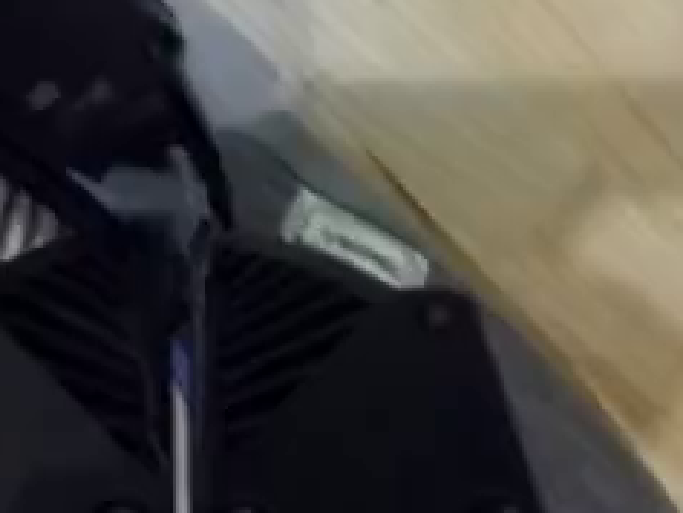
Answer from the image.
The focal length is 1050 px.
1. For this image, determine the depth of the spot at pixel (30,108). I need it in meters. A rough figure will do.
0.20 m
2. What distance separates the spot at pixel (269,197) from the camera, in meters? A rough figure will do.
0.32 m
3. Depth to the spot at pixel (531,165), please. I need it in meters. A rough figure will do.
0.33 m
4. Measure the straight-line distance from the spot at pixel (615,99) to the spot at pixel (658,194). I need it in meters. A rough figure will do.
0.03 m
5. Report the depth value at the spot at pixel (546,93). I need it in meters. A rough figure will do.
0.32 m
6. Estimate how far from the lens the spot at pixel (597,255) is. I need it in meters. A rough figure will do.
0.33 m
7. Say the depth of the spot at pixel (658,194). I need it in meters. A rough figure will do.
0.33 m
